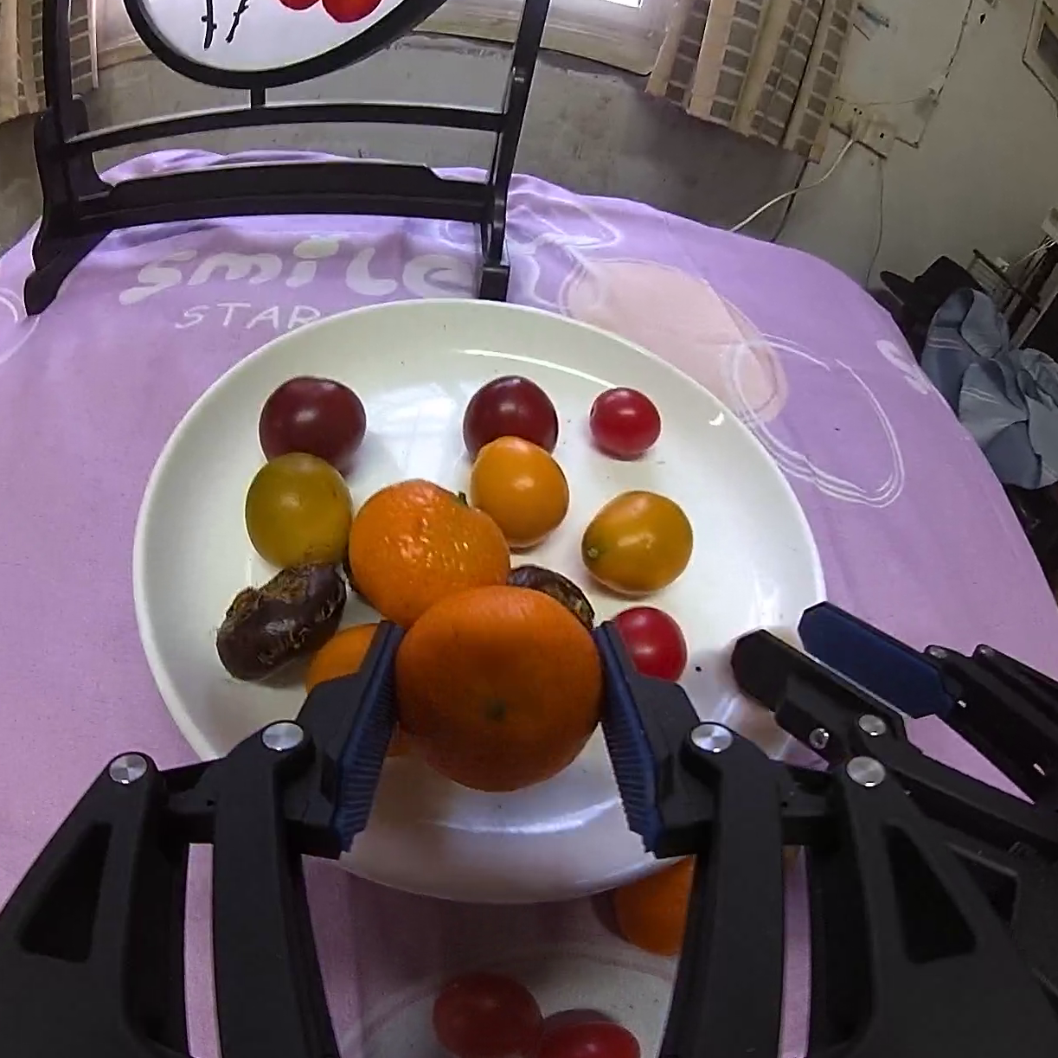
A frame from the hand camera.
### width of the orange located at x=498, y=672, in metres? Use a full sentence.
From the image, the width of the orange located at x=498, y=672 is estimated at 0.041 m.

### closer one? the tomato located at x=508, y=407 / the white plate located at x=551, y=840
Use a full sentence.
Looking at the tomato located at x=508, y=407 and the white plate located at x=551, y=840, what sits nearer the lens is the white plate.

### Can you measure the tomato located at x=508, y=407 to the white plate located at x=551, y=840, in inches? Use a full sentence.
The Euclidean distance from the tomato located at x=508, y=407 to the white plate located at x=551, y=840 measures 5.9 in.

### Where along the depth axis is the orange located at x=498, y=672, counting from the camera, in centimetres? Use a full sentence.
The orange located at x=498, y=672 has a depth from the camera of 9.5 cm.

